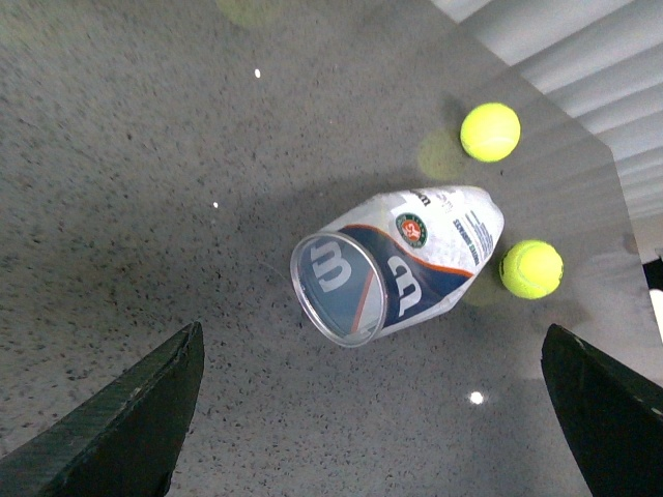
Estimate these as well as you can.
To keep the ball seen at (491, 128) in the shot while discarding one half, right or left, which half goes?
left
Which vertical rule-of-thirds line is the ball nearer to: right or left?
right
